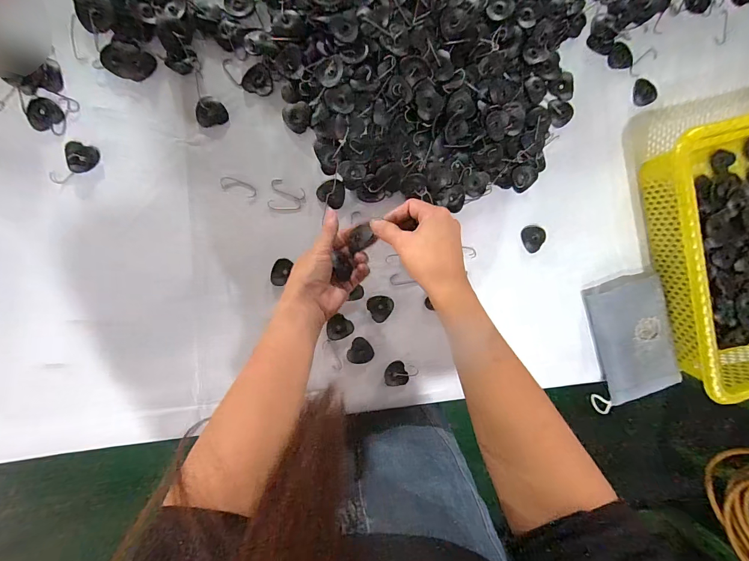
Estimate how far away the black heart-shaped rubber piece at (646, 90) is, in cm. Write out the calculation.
Edges: (642, 77), (642, 107)
True size ≈ 4.1 cm
Apparent size = 107 − 77 = 30 px
Focal length ≈ 360 px
Distance = focal length × true size / apparent size = 360 × 4.1 / 30 = 49.2 cm
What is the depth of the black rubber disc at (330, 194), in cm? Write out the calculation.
Edges: (334, 178), (334, 209)
True size ≈ 4.0 cm
Apparent size = 209 − 178 = 31 px
Distance = focal length × true size / apparent size = 360 × 4.0 / 31 = 46.5 cm
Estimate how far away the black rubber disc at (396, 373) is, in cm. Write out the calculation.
Edges: (396, 360), (396, 386)
True size ≈ 3.6 cm
Apparent size = 386 − 360 = 26 px
Distance = focal length × true size / apparent size = 360 × 3.6 / 26 = 49.8 cm
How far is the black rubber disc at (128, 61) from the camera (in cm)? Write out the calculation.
Edges: (102, 48), (153, 73)
True size ≈ 6.5 cm
Apparent size = √((153 − 102)² + (73 − 48)²) = 57 px
Distance = focal length × true size / apparent size = 360 × 6.5 / 57 = 41.1 cm
